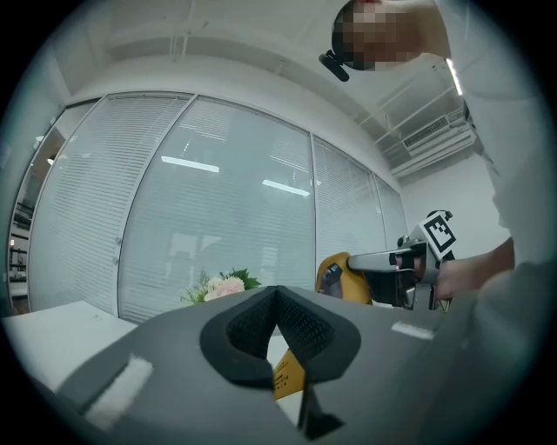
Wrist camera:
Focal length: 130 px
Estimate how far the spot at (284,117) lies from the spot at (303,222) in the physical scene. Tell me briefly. Measured in 3D, the distance from the spot at (303,222) to the spot at (284,117) is 979mm.
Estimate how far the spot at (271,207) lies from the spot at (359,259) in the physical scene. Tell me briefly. Measured in 3D, the distance from the spot at (359,259) to the spot at (271,207) is 614mm.
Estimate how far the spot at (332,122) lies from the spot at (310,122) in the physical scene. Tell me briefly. Measured in 3D, the distance from the spot at (310,122) to the spot at (332,122) is 503mm.
